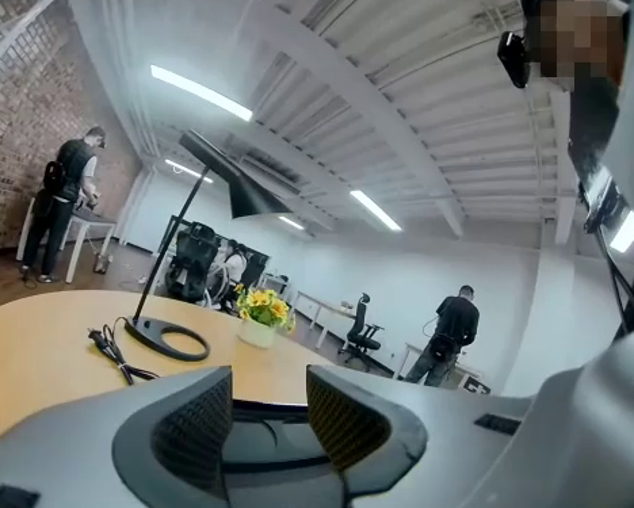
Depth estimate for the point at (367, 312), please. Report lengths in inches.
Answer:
158 inches
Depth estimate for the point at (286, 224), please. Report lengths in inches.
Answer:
194 inches
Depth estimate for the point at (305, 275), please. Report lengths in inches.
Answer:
203 inches
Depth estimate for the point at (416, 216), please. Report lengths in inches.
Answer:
152 inches
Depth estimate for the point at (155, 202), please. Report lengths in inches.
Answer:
143 inches
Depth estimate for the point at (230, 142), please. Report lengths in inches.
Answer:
124 inches
